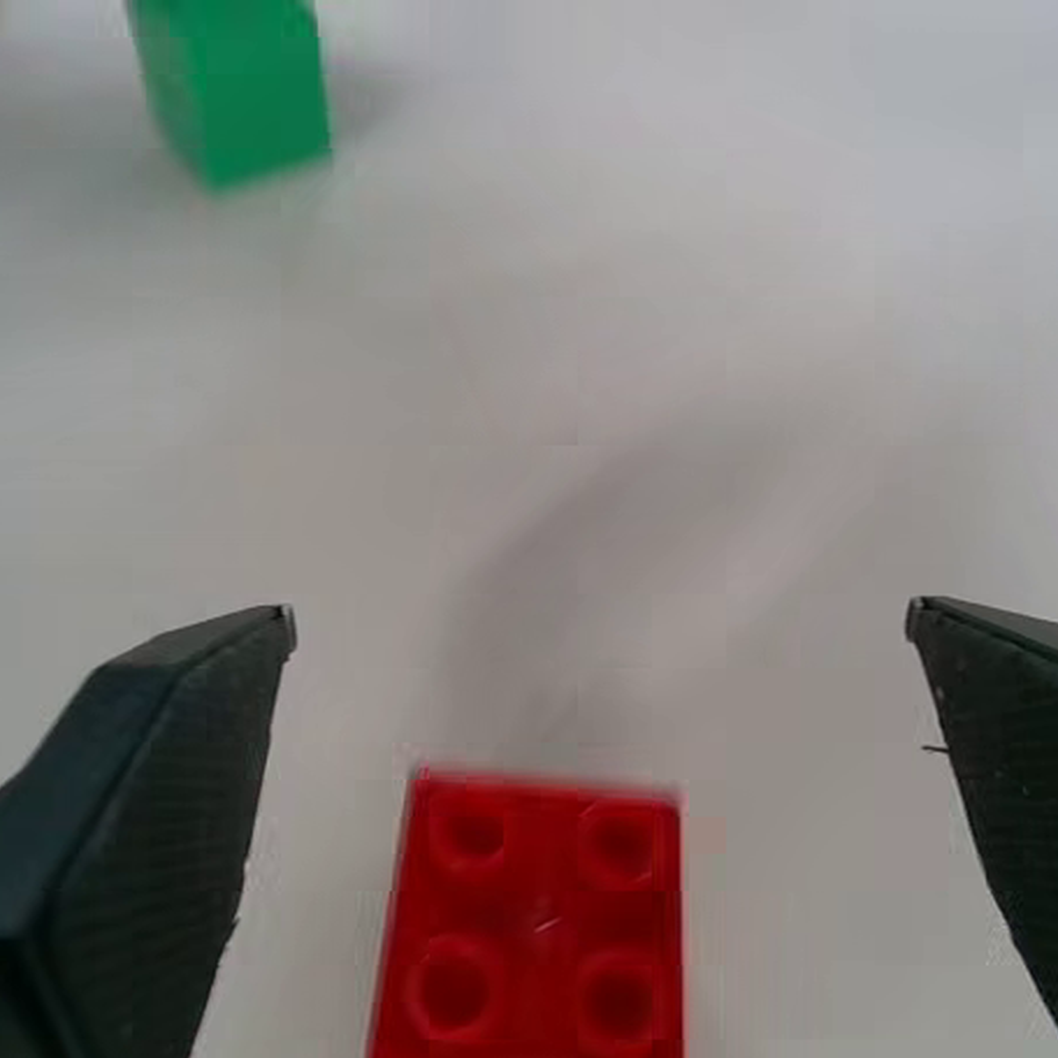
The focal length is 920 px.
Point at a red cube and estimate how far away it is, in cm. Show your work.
Location: (534, 961)
Opposite edges: (385, 922), (684, 941)
Apparent size = √((684 − 385)² + (941 − 922)²) = 300 px
True size ≈ 3.3 cm
Depth = focal length × true size ÷ apparent size = 920 × 3.3 ÷ 300 = 10.1 cm
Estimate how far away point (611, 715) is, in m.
0.152
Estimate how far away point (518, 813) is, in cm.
10.8
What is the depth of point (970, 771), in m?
0.092
